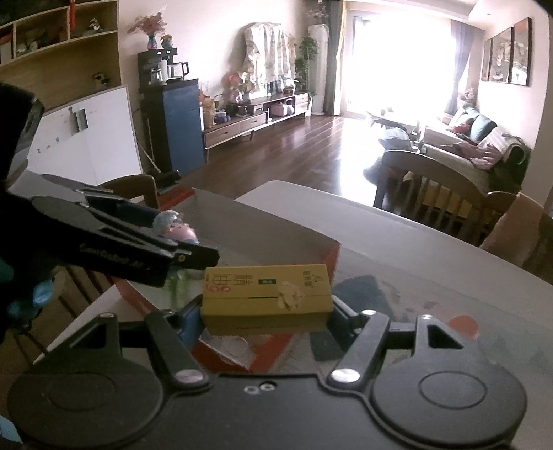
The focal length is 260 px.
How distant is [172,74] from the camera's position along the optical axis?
2.025 meters

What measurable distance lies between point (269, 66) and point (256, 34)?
55.5 centimetres

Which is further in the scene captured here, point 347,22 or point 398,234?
point 347,22

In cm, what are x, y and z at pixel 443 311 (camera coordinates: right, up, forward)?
(28.7, -14.2, 37.1)

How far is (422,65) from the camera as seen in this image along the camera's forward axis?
335.8cm

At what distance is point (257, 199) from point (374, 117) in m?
2.917

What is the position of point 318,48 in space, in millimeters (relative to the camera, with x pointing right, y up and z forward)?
(738, 3016, 3749)

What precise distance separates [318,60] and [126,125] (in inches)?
139.96

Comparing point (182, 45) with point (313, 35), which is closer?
point (182, 45)

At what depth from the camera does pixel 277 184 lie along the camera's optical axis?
702 mm

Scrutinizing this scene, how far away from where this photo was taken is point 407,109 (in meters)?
3.723

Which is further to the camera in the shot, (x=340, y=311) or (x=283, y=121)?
(x=283, y=121)

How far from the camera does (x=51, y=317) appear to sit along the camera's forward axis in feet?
3.326

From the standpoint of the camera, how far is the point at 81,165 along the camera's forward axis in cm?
143.1

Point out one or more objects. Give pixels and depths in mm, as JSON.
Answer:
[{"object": "toy", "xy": [175, 227], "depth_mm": 207}, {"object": "box", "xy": [274, 237], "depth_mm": 406}, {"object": "yellow carton", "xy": [267, 298], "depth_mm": 121}]

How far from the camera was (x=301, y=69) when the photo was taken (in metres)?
3.841

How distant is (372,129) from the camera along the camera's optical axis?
3.245m

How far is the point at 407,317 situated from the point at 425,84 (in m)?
4.651
